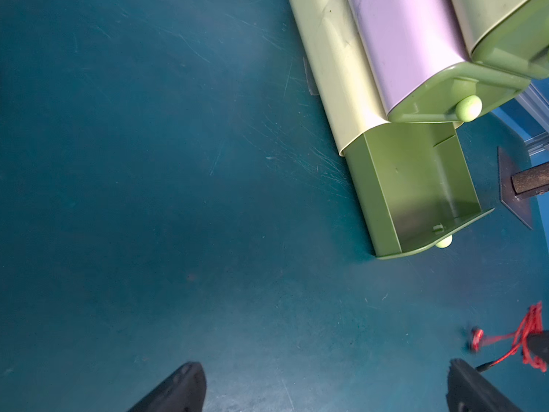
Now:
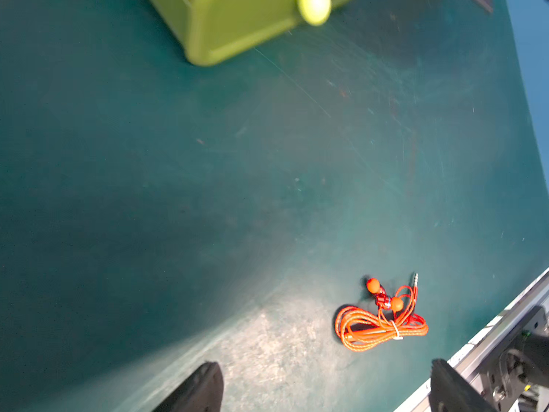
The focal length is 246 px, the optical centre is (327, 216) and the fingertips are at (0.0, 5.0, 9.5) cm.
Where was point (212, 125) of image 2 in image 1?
[374, 292]
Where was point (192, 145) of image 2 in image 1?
[362, 302]
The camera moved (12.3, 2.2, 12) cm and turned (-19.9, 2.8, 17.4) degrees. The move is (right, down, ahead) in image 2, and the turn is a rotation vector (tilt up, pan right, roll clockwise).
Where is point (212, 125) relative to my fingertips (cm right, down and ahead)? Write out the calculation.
Match in image 1: (374, 292)
Lens distortion: small
Without the rotation = (374, 292) rotated by (19.9, -2.8, -17.4) degrees = (367, 190)
Parallax in x = 367 − 212 = 155 px
Pixels from centre = 367 − 327 = 40 px
Depth = (focal length × move right − pixels from centre × move ahead) ÷ parallax = (246 × 12.3 − 40 × 12) ÷ 155 = (3025.8 − 480) ÷ 155 = 2545.8 ÷ 155 = 16.4 cm
Right of the camera ≈ -7.8 cm
Down from the camera ≈ -5.7 cm
Offset = (right, down, depth) − fingertips = (-7.8, -5.7, 16.4) − (0.0, 5.0, 9.5) = (-7.8, -10.7, 6.9) cm
Would closing now pinch that exact spot? no
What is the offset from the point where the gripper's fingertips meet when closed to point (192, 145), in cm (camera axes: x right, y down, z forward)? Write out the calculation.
Match in image 1: (362, 302)
Lens distortion: small
Without the rotation = (362, 302) rotated by (19.9, -2.8, -17.4) degrees = (359, 203)
Parallax in x = 359 − 192 = 167 px
Pixels from centre = 359 − 327 = 32 px
Depth = (focal length × move right − pixels from centre × move ahead) ÷ parallax = (246 × 12.3 − 32 × 12) ÷ 167 = (3025.8 − 384) ÷ 167 = 2641.8 ÷ 167 = 15.8 cm
Right of the camera ≈ -8.7 cm
Down from the camera ≈ -4.3 cm
Offset = (right, down, depth) − fingertips = (-8.7, -4.3, 15.8) − (0.0, 5.0, 9.5) = (-8.7, -9.3, 6.3) cm
Would closing now pinch that exact spot? no
